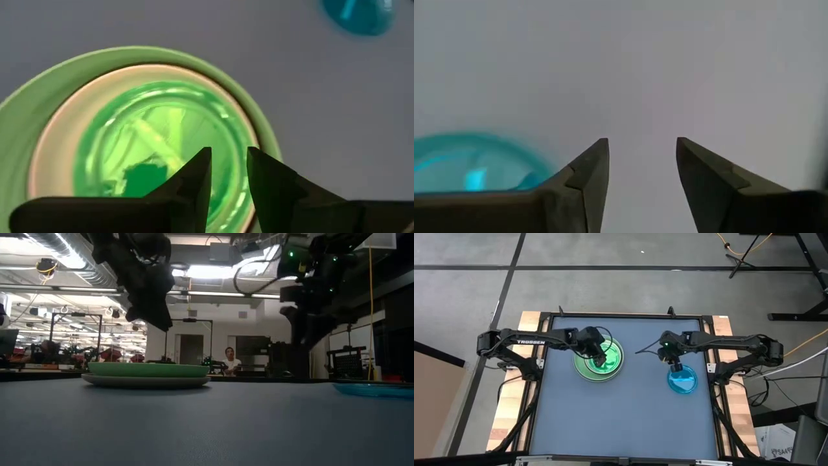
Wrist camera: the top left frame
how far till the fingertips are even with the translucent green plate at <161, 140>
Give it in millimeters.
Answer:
Approx. 85mm.
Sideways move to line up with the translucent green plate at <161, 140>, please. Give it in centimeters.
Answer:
Left by 5.5cm.
